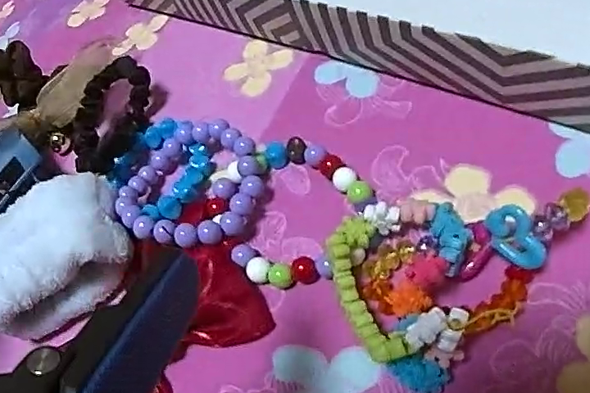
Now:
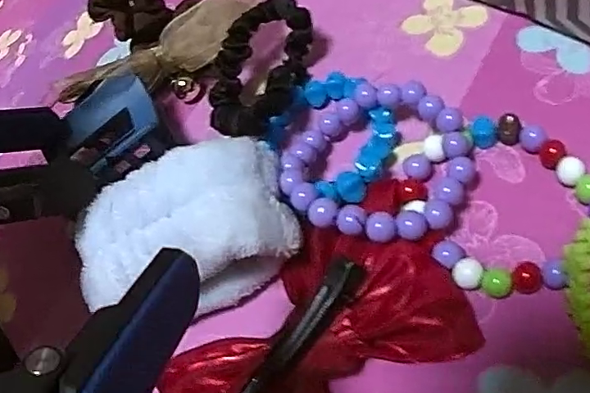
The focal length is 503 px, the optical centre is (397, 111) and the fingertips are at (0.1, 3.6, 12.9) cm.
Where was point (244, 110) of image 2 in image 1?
[93, 154]
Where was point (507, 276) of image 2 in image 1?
[287, 269]
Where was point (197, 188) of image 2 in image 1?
[52, 212]
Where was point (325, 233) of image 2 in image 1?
[149, 244]
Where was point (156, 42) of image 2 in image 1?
[33, 105]
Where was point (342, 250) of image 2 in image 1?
[161, 257]
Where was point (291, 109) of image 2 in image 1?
[132, 151]
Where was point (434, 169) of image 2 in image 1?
[237, 188]
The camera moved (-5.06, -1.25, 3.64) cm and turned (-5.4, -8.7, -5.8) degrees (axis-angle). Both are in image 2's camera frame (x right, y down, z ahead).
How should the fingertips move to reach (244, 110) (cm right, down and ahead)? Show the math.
Match in image 1: (93, 154)
Lens distortion: too large to triangulate
Depth ~ 18.8 cm
Right of the camera ~ -5.9 cm
Down from the camera ~ -0.1 cm
Offset = (right, down, depth) - fingertips = (-5.9, -0.1, 18.8) - (0.1, 3.6, 12.9) = (-6.0, -3.7, 5.9) cm
If I closed now, would that point be between the fingertips? no
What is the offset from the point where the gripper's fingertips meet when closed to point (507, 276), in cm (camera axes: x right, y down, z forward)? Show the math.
Match in image 1: (287, 269)
Lens distortion: too large to triangulate
Depth ~ 14.3 cm
Right of the camera ~ 3.3 cm
Down from the camera ~ 5.0 cm
Offset = (right, down, depth) - fingertips = (3.3, 5.0, 14.3) - (0.1, 3.6, 12.9) = (3.2, 1.4, 1.4) cm
If I closed now, would that point be between the fingertips? maybe
